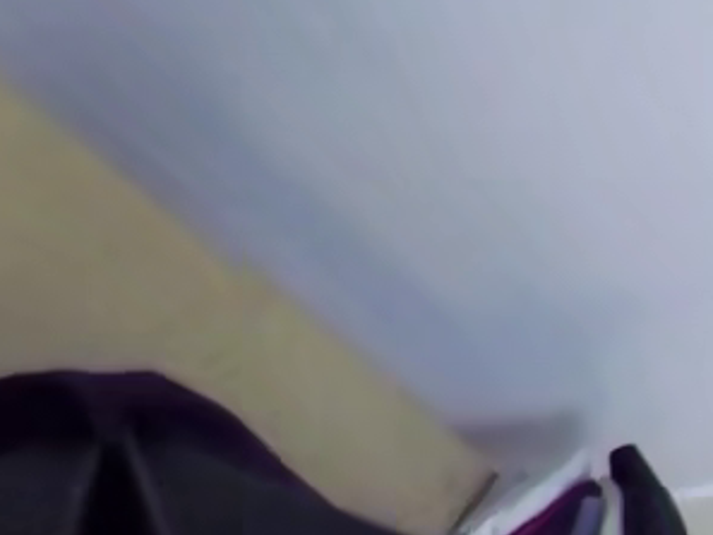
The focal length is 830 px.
How far back from the spot at pixel (8, 219) is the spot at pixel (476, 385) along the optical axis? roughly 19.2 inches
Depth reading at the spot at pixel (30, 56)? roughly 17.8 inches
Estimate the camera's range to the spot at pixel (438, 231). roughly 23.6 inches
Need the closer of the spot at pixel (522, 497) and the spot at pixel (682, 157) to the camera. the spot at pixel (682, 157)
what is distance of the spot at pixel (330, 346) to the camera roughly 22.7 inches
Roughly how far is the spot at pixel (476, 385) from the spot at pixel (30, 56) in the actual scene? roughly 22.1 inches
